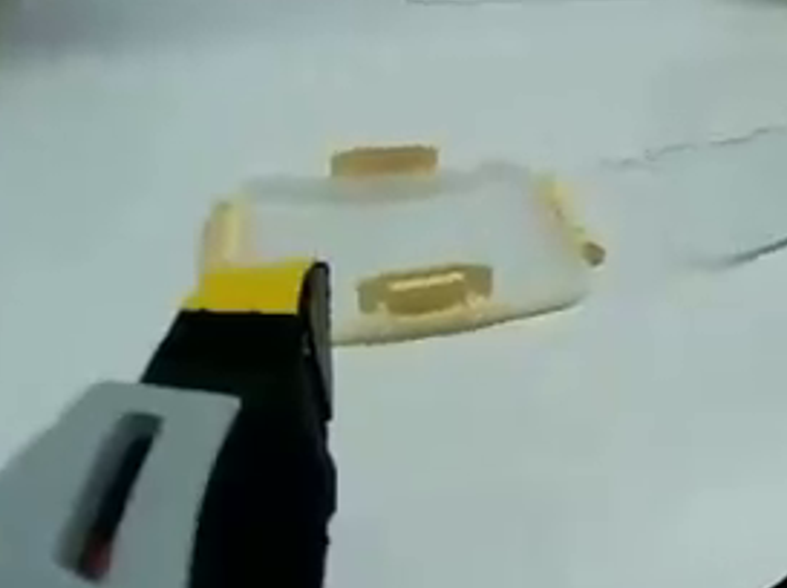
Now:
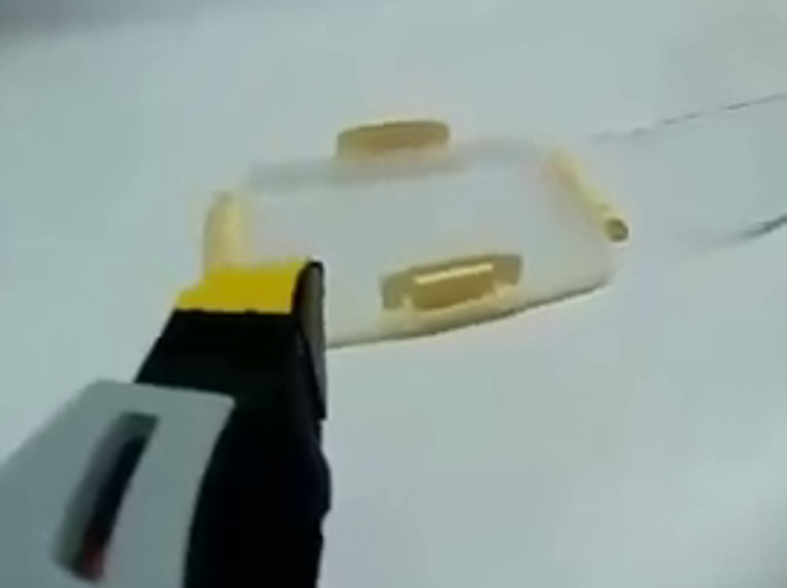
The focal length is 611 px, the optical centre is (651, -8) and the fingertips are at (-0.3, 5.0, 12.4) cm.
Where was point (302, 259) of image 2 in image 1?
[307, 260]
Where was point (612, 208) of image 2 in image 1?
[588, 233]
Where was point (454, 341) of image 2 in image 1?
[429, 345]
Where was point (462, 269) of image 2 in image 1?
[434, 278]
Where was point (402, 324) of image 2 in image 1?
[380, 327]
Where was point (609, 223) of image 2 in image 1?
[586, 246]
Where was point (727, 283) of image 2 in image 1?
[706, 305]
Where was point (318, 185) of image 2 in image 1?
[314, 202]
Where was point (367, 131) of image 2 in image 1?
[360, 154]
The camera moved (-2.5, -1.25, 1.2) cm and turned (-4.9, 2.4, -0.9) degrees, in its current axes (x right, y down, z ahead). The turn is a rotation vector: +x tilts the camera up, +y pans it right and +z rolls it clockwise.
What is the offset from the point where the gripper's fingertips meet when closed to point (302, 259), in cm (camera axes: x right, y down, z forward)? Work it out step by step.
Match in image 1: (307, 260)
Lens distortion: too large to triangulate
Depth ~ 22.4 cm
Right of the camera ~ -15.8 cm
Down from the camera ~ 12.1 cm
Offset = (right, down, depth) - fingertips = (-15.8, 12.1, 22.4) - (-0.3, 5.0, 12.4) = (-15.5, 7.1, 10.0) cm
Between the fingers? no
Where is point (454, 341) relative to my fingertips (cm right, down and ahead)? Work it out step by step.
Match in image 1: (429, 345)
Lens distortion: too large to triangulate
Depth ~ 21.2 cm
Right of the camera ~ -8.1 cm
Down from the camera ~ 14.4 cm
Offset = (right, down, depth) - fingertips = (-8.1, 14.4, 21.2) - (-0.3, 5.0, 12.4) = (-7.8, 9.4, 8.8) cm
Between the fingers? no
